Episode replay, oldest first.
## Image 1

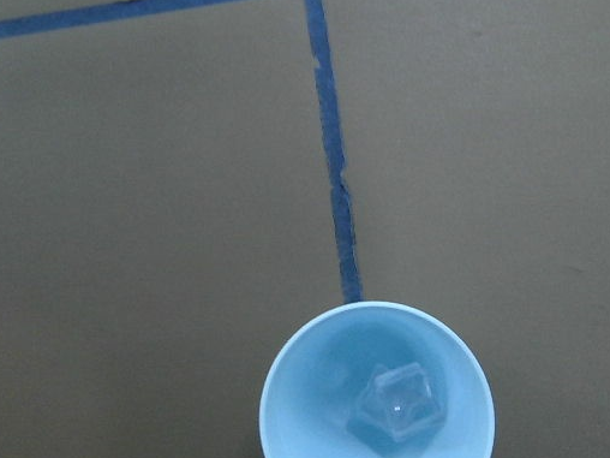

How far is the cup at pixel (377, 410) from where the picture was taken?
Roughly 25.0 centimetres
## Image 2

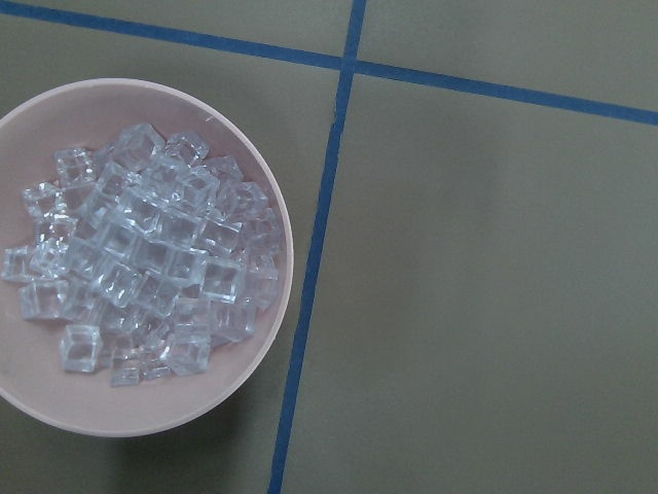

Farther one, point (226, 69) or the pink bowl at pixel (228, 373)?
Point (226, 69)
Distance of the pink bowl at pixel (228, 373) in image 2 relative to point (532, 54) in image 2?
Roughly 32.0 centimetres
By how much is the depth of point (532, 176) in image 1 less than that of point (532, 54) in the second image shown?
9.7 centimetres
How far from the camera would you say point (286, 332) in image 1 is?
Roughly 27.0 centimetres
